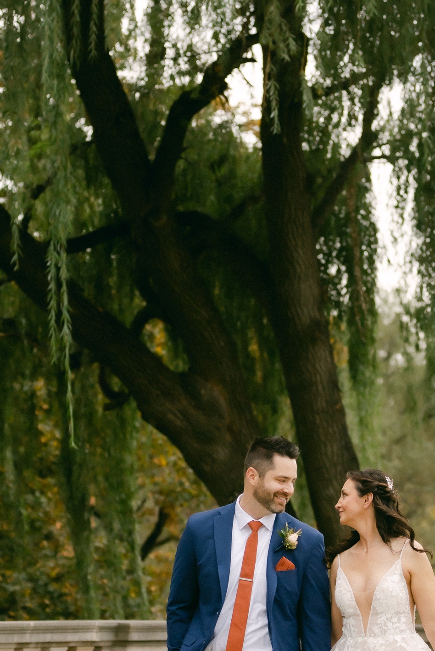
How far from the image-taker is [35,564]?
15.2 meters

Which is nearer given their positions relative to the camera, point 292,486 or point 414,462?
point 292,486

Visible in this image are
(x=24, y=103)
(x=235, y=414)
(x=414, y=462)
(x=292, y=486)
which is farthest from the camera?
(x=414, y=462)

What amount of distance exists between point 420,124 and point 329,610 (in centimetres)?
505

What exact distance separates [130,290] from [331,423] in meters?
2.17

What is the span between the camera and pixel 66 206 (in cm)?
820

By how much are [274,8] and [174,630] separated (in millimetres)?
4624

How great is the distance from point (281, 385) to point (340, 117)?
229cm

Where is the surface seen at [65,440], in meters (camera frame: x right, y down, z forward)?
(-1.30, 0.98, 11.16)

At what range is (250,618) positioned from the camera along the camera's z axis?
189 inches

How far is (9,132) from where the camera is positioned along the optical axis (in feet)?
25.9

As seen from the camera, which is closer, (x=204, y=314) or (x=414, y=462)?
(x=204, y=314)

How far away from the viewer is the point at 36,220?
1066cm

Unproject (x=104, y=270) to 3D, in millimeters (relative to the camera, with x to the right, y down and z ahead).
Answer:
(-938, -452, 10936)

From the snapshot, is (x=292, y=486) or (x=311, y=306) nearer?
(x=292, y=486)

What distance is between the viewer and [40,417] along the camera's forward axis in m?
12.6

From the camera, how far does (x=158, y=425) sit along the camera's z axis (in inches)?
387

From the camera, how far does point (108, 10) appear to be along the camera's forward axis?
9590 millimetres

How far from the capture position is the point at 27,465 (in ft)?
38.3

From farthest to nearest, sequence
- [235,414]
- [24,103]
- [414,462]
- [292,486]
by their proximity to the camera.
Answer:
[414,462] → [235,414] → [24,103] → [292,486]

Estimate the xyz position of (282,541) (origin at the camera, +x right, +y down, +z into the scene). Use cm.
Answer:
(25, 82, 491)

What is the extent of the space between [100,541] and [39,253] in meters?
6.48

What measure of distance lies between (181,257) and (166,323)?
0.98 metres
